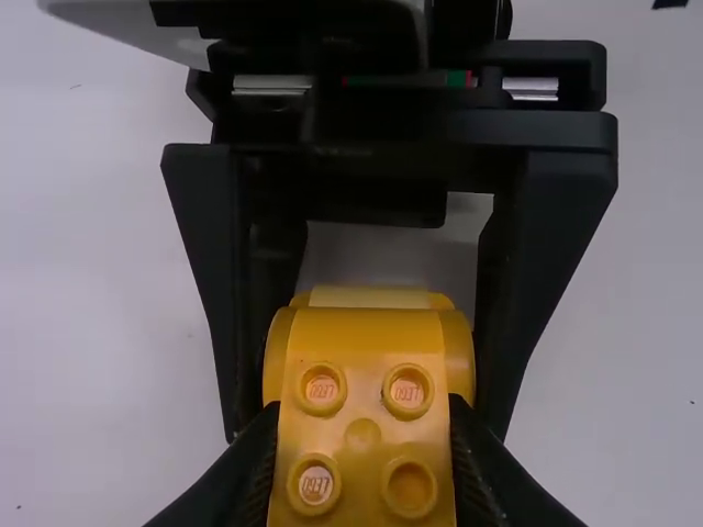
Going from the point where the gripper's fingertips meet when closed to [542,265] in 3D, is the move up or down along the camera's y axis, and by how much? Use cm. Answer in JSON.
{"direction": "up", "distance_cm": 3.5}

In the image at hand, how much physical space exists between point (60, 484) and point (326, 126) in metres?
0.124

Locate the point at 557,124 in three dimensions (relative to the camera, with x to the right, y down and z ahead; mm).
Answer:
(37, -27, 81)

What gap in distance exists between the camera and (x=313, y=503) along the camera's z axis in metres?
0.072

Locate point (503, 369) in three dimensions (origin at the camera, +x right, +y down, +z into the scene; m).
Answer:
(0.030, 0.021, 0.090)

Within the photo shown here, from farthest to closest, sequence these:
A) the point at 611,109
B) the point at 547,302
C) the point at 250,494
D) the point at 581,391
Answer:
1. the point at 611,109
2. the point at 581,391
3. the point at 547,302
4. the point at 250,494

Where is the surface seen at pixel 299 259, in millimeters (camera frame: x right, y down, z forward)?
(-22, -3, 152)

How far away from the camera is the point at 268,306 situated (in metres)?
0.126

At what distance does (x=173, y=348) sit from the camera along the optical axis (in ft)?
0.455

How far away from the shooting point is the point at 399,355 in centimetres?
8.4

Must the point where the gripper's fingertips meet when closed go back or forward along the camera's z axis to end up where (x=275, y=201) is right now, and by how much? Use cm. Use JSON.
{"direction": "forward", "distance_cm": 3.6}

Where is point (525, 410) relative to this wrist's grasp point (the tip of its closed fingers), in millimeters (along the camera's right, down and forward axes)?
(49, 8, 33)

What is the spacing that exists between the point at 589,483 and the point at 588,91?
10.3cm

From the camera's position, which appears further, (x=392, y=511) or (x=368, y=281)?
(x=368, y=281)

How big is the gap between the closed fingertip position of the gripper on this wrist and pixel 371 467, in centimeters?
2.0

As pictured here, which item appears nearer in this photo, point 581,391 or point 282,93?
point 282,93

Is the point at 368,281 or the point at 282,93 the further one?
the point at 368,281

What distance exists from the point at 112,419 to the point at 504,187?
13.0cm

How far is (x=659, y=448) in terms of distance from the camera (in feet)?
0.400

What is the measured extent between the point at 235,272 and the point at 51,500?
0.087 m

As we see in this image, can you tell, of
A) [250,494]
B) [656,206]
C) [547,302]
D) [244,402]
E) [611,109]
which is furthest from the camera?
[611,109]

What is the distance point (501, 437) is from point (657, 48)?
8.35 inches

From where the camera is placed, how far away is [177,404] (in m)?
0.130

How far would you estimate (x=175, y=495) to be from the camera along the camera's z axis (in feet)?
0.389

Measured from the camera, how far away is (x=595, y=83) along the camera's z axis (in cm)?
8.5

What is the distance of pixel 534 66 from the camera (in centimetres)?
8.8

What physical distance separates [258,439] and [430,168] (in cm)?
6.9
